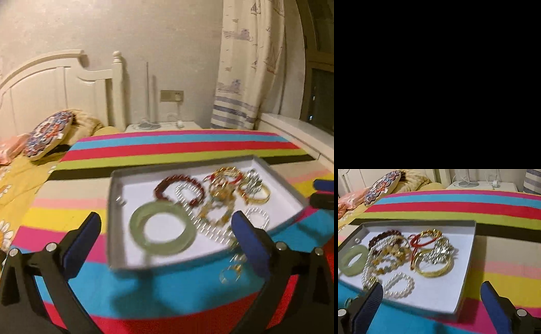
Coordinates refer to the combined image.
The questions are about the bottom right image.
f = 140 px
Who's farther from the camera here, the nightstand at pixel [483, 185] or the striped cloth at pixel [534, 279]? The nightstand.
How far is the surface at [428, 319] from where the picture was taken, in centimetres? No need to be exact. 16 centimetres.
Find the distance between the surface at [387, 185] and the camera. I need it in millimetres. 867 millimetres.
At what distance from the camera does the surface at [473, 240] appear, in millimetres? 221 millimetres.
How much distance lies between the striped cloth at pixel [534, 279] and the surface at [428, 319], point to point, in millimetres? 156 millimetres.
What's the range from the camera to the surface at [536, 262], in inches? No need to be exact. 7 inches.
